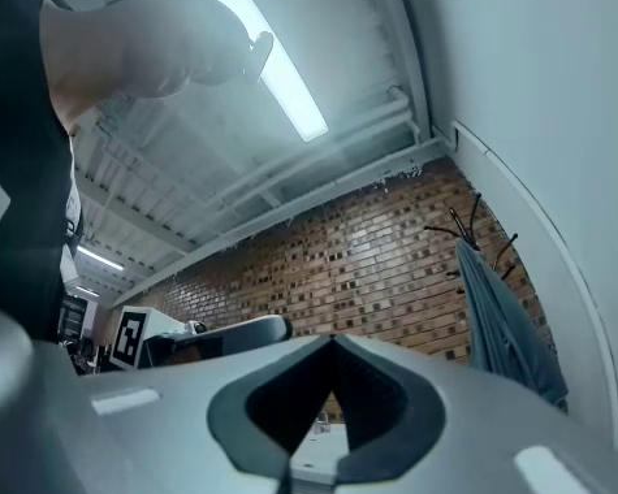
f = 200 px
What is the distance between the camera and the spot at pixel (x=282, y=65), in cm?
The depth is 81.5 cm.

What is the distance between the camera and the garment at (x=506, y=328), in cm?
The depth is 35.1 cm.

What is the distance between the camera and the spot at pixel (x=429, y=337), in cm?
The depth is 85.7 cm.

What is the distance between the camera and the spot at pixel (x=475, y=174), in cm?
The depth is 96.3 cm.

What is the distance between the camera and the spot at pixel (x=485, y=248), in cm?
The depth is 86.8 cm.

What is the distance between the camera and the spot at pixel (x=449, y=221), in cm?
The depth is 105.6 cm.

